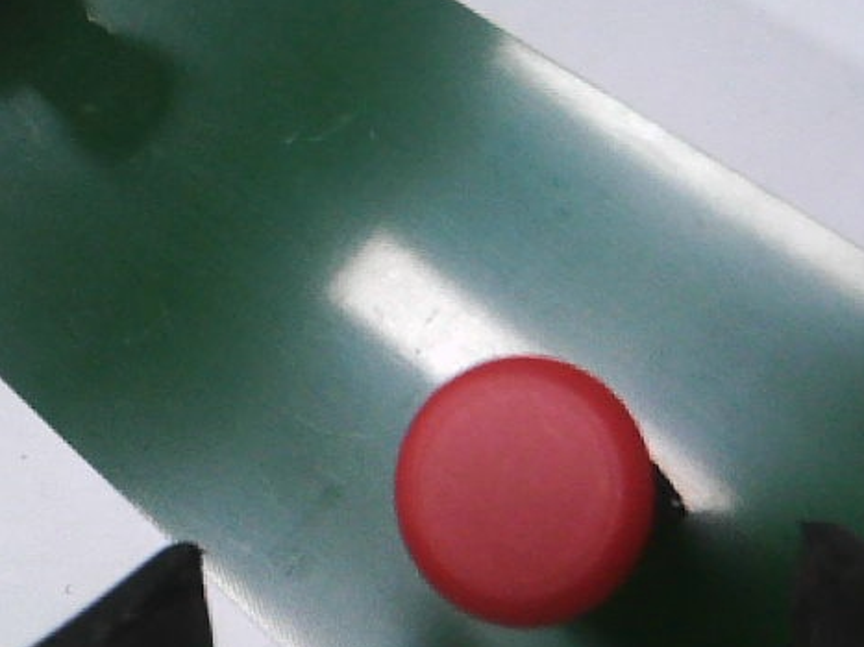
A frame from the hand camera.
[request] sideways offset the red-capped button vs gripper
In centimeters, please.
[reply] 0.2 cm right
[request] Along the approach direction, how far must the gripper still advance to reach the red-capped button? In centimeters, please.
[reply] 0.5 cm
